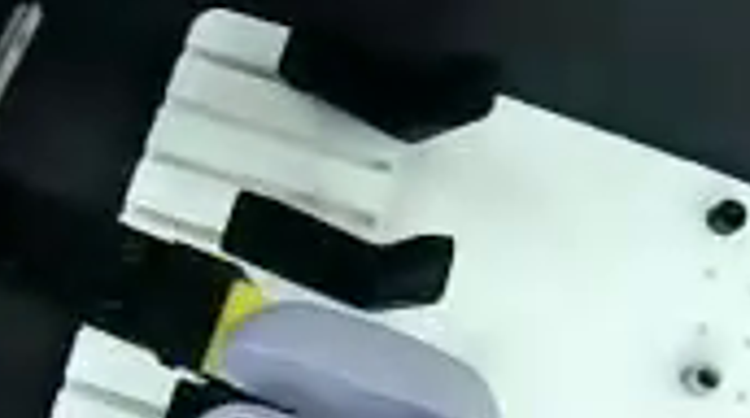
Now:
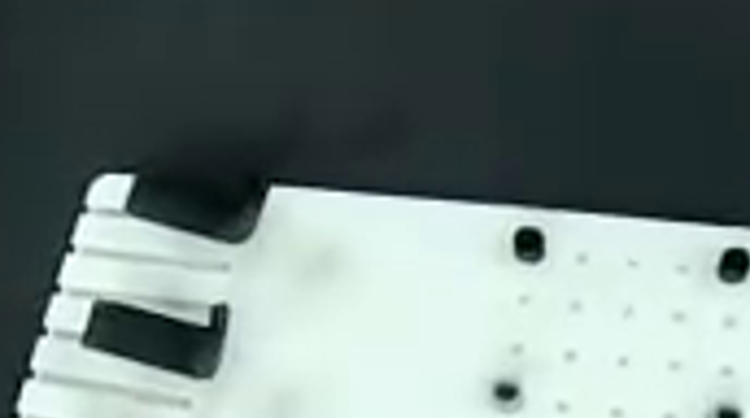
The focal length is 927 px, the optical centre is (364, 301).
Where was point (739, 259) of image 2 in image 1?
out of view
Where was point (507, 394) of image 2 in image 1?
[694, 376]
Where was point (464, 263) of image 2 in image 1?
[661, 223]
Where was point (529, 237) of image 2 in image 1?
[731, 211]
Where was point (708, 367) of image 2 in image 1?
out of view
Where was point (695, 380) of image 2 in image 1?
out of view
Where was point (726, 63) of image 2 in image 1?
out of view
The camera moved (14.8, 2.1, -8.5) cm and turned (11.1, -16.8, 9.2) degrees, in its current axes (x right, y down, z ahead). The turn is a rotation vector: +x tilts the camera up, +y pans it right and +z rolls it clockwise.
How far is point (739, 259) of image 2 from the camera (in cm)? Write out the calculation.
In image 1: out of view, so can't triangulate
Estimated depth ≈ 32.1 cm
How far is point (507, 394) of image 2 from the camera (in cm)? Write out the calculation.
In image 1: (694, 376)
Lens distortion: too large to triangulate
Estimated depth ≈ 32.1 cm
